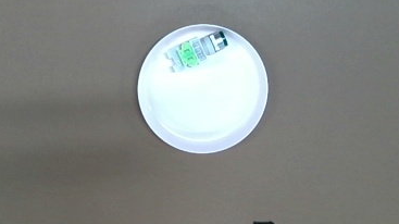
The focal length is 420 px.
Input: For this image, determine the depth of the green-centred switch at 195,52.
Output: 22.8 in
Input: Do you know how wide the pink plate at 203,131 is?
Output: 7.3 in
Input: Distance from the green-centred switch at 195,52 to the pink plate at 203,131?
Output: 4.8 in
